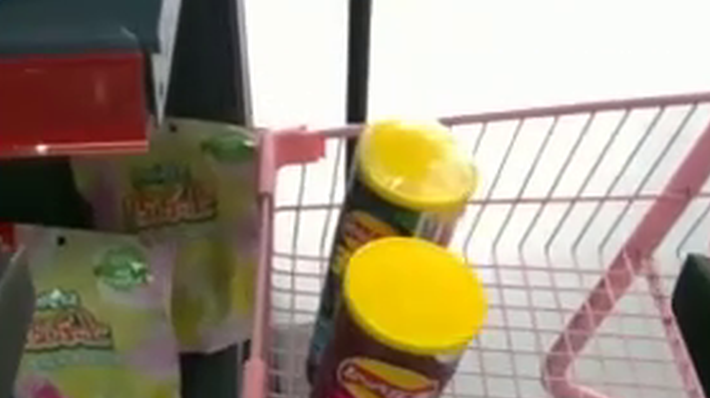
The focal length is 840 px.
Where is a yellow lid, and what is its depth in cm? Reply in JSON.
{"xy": [417, 304], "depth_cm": 39.2}
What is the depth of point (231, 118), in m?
0.711
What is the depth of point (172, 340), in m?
0.609
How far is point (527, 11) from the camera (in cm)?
223.2
